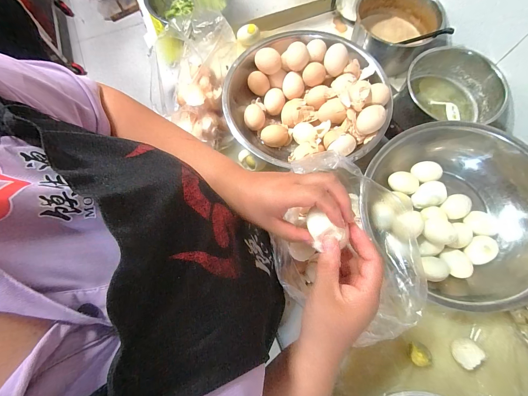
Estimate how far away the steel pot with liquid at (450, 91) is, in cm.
49.9
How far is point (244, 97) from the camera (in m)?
0.44
